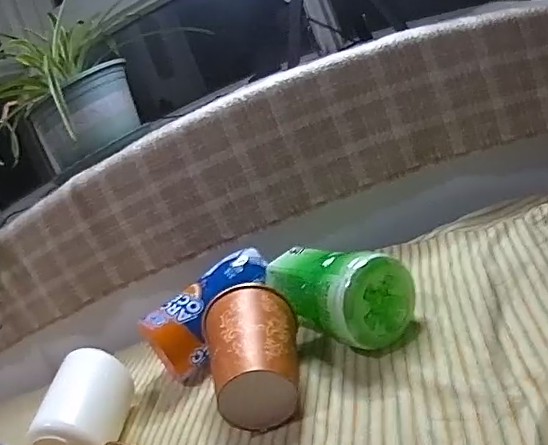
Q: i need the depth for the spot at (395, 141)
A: 17.6 inches
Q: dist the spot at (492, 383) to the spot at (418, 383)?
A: 1.8 inches
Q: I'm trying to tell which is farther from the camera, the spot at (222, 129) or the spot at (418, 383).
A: the spot at (222, 129)
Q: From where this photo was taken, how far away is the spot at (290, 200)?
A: 18.8 inches
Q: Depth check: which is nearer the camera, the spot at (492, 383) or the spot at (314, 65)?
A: the spot at (492, 383)
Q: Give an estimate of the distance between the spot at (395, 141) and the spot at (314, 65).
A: 4.1 inches
